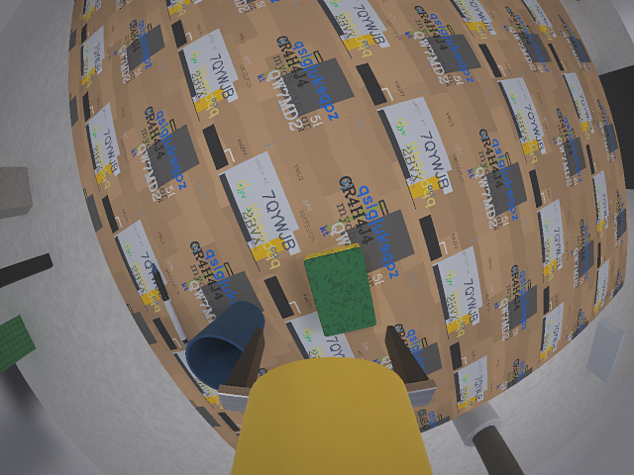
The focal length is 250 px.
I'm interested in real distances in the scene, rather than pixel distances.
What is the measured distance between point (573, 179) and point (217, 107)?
528 millimetres

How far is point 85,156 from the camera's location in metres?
0.257

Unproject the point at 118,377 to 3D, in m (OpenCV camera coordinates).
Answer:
(-1.346, 0.950, 1.166)

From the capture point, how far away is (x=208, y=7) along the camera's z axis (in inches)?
8.67

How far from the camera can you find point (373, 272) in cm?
28.1

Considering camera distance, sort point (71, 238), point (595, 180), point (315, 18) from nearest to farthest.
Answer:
point (315, 18) → point (595, 180) → point (71, 238)

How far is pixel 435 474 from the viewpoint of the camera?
1.333m

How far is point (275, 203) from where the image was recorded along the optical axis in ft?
0.881

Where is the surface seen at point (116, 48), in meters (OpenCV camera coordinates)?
(-0.309, -0.291, 0.226)

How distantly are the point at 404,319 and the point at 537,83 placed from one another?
0.405m

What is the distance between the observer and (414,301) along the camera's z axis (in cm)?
28.7

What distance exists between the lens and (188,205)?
27.0 cm

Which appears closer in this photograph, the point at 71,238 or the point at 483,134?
the point at 483,134

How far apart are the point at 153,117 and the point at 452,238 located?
39.9 centimetres

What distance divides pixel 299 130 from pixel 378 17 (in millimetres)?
186

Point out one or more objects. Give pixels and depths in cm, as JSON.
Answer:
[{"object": "sponge", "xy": [341, 289], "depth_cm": 25.8}, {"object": "pen", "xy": [168, 306], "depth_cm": 28.4}, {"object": "cup", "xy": [219, 352], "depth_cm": 24.8}]

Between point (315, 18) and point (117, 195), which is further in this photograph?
point (117, 195)

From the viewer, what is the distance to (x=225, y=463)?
1296mm
